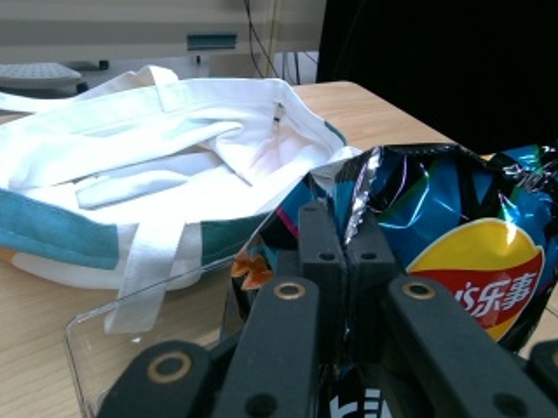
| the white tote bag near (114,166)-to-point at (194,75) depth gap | 184.4cm |
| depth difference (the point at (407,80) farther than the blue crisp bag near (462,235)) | 145.6cm |
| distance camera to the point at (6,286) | 28.9cm |
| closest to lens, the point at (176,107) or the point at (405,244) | the point at (405,244) |
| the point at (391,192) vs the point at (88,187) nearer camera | the point at (391,192) |
